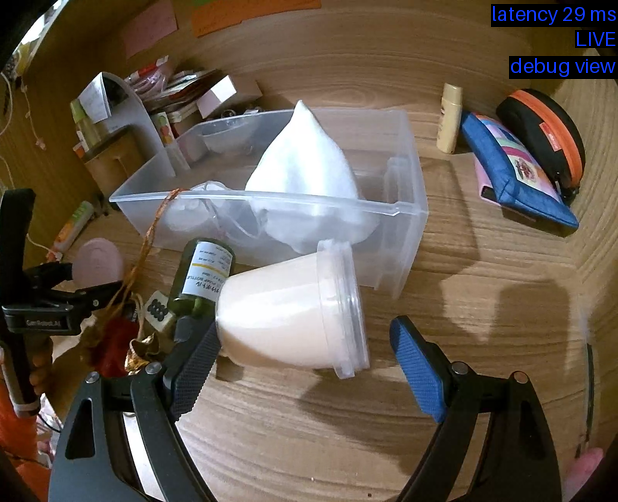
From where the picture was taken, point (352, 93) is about 28.3 centimetres away.
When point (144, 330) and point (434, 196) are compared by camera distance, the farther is point (434, 196).
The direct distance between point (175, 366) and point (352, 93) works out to 36.8 centimetres.
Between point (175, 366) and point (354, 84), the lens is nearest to point (175, 366).
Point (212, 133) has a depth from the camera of 26.8 centimetres.
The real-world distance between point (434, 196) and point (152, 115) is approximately 38.7 centimetres.
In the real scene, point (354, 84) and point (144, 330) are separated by 38.0 centimetres, point to point.
